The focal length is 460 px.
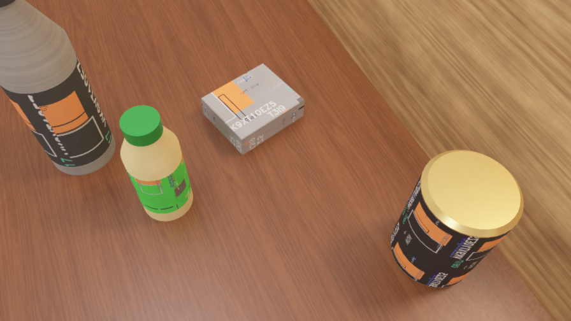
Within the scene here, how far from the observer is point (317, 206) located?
1.468 ft

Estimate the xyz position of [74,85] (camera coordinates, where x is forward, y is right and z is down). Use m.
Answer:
(0.384, -0.175, -0.063)

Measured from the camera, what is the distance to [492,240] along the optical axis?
1.062 ft

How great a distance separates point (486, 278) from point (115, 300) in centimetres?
32.4

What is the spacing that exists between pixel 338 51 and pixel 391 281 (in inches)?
11.56

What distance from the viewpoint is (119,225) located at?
0.43 metres

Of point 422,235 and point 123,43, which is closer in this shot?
point 422,235

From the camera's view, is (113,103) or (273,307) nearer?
(273,307)

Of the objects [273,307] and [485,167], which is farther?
[273,307]

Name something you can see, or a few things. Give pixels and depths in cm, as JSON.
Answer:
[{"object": "can", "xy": [455, 217], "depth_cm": 32.0}, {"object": "bottle", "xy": [155, 164], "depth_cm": 36.3}, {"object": "box", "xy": [252, 107], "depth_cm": 48.0}]

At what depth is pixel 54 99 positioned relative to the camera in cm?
37.5

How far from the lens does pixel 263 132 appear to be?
476 millimetres

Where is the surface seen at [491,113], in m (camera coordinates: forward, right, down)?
(0.642, 0.285, -0.065)

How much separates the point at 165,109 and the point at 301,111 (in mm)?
151

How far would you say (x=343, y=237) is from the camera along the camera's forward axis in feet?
1.41

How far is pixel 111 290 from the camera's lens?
395 millimetres

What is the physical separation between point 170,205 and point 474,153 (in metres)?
0.26

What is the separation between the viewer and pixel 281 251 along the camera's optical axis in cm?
42.0
